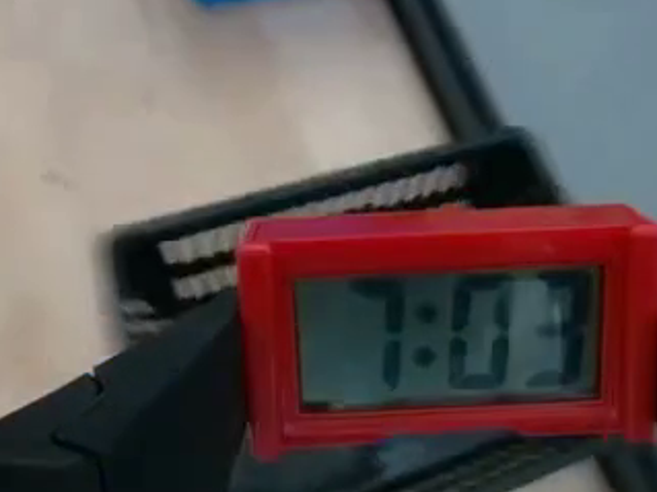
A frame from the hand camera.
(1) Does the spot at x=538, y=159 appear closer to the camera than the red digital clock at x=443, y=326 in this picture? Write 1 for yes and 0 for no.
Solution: 0
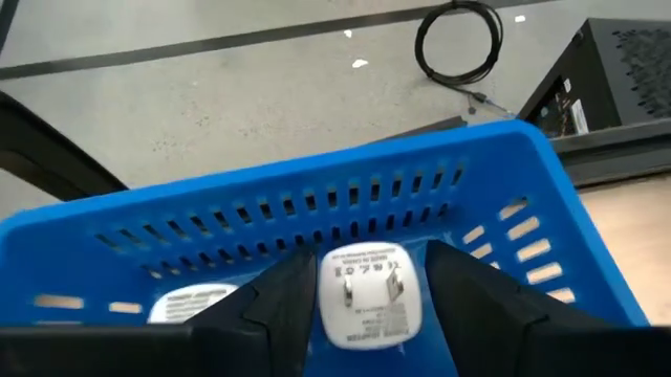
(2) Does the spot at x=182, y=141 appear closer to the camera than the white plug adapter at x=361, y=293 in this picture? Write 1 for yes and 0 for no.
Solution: 0
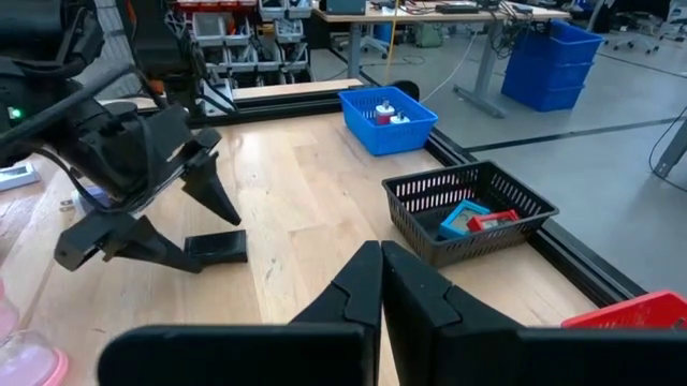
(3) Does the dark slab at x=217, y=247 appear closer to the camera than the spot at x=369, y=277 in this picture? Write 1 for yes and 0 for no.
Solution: 0
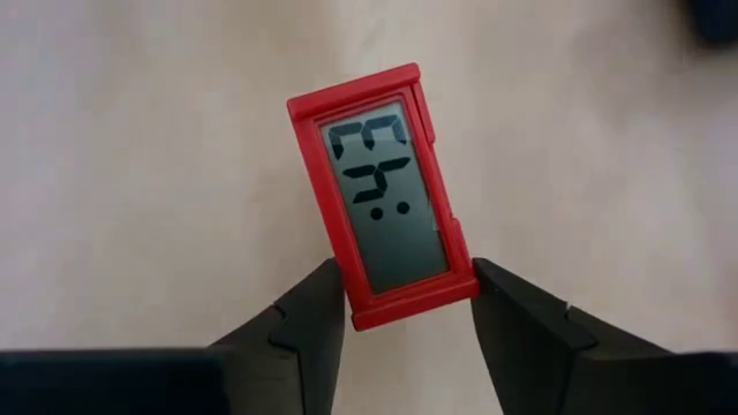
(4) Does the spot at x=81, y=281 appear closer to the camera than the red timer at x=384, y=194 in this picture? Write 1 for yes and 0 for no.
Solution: 0
